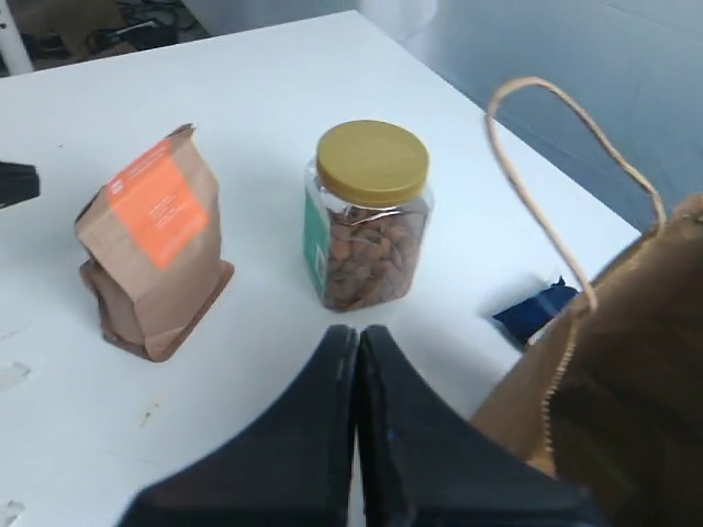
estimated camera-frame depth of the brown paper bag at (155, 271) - 42.1 cm
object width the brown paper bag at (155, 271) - 11.8 cm
